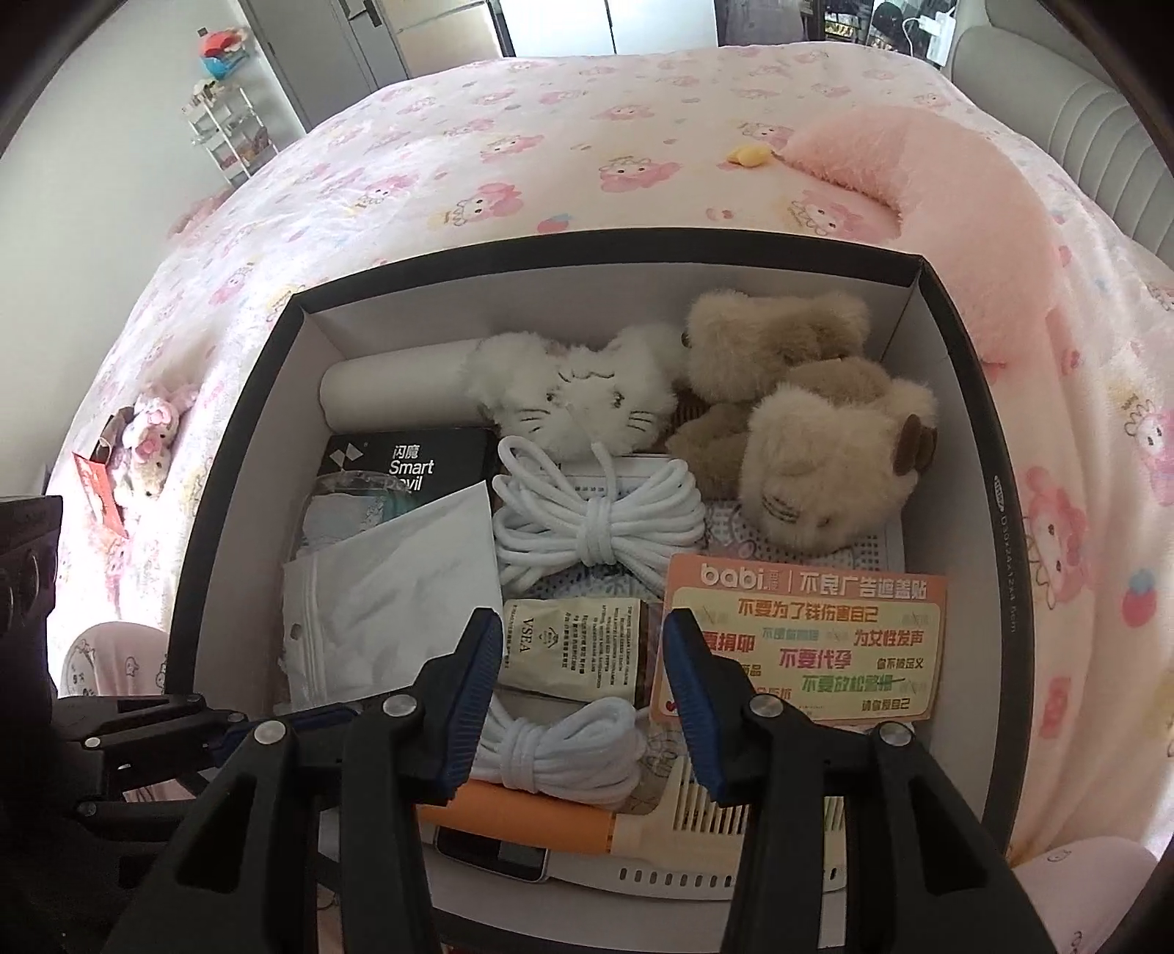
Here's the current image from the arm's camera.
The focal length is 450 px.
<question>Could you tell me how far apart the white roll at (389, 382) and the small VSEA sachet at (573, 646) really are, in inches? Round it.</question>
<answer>~6 inches.</answer>
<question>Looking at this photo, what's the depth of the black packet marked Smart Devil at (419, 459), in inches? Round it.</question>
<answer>~8 inches.</answer>
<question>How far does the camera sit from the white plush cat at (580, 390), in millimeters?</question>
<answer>~177 millimeters.</answer>
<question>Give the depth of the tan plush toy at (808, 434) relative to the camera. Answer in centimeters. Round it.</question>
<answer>~12 centimeters.</answer>
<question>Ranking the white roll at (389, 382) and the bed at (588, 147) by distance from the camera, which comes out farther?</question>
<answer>The bed.</answer>
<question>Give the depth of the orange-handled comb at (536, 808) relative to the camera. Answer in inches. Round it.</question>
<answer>~5 inches.</answer>
